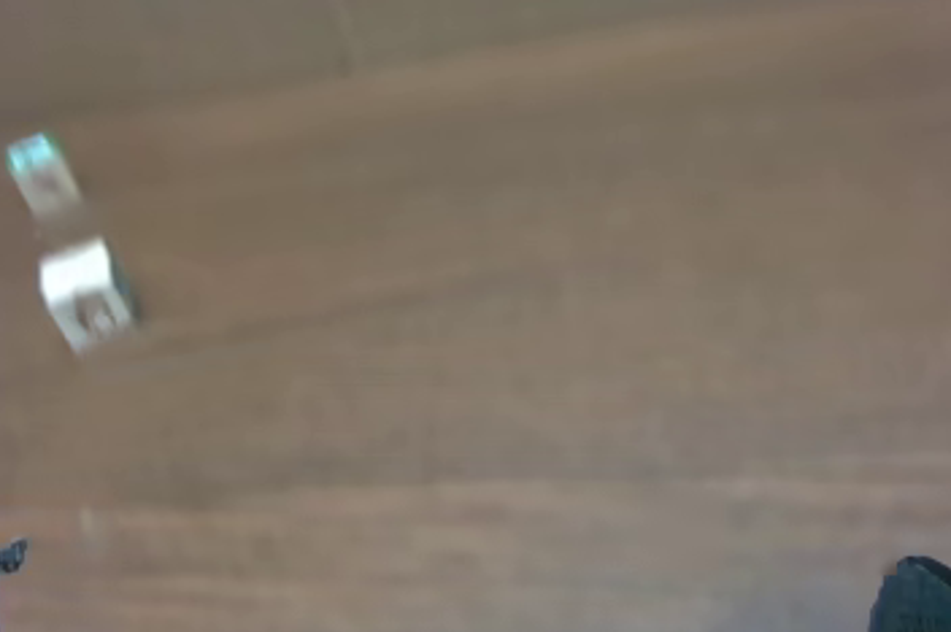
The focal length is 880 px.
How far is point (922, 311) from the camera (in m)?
0.312
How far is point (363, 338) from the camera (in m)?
0.365
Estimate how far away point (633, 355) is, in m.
0.325
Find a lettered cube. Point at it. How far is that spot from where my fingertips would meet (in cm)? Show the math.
Where the fingertips would meet: pixel (454, 602), depth ≈ 9.5 cm
Lettered cube: pixel (41, 174), depth ≈ 51.3 cm
Forward = object depth − fingertip depth = 51.3 − 9.5 = 41.8 cm
Right of the fingertips ≈ -24.3 cm
Down from the fingertips ≈ -9.7 cm
Straight-line distance = √(forward² + right² + down²) = √(41.8² + (-24.3)² + (-9.7)²) = 49.3 cm
